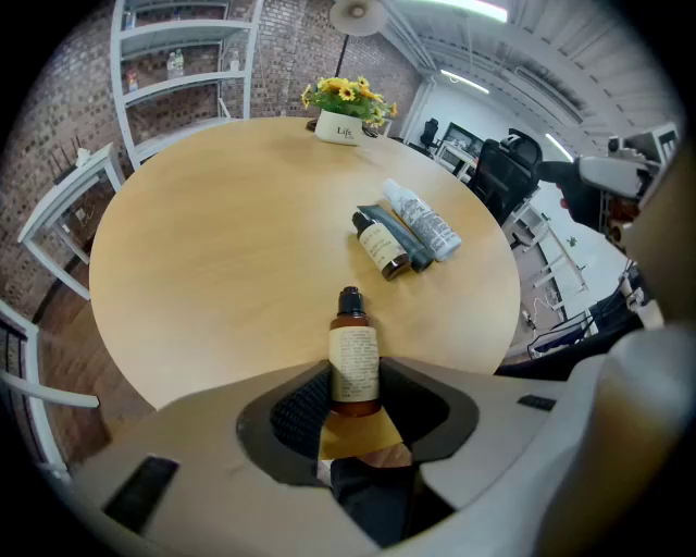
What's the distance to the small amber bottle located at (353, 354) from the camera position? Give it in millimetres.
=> Depth: 97 mm.
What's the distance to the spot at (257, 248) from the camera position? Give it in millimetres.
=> Depth: 147 mm.
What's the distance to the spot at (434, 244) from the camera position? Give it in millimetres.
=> Depth: 188 mm.
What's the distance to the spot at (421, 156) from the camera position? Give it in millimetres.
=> Depth: 587 mm.
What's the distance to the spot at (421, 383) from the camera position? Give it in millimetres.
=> Depth: 68 mm.
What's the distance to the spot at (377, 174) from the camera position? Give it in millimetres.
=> Depth: 314 mm.
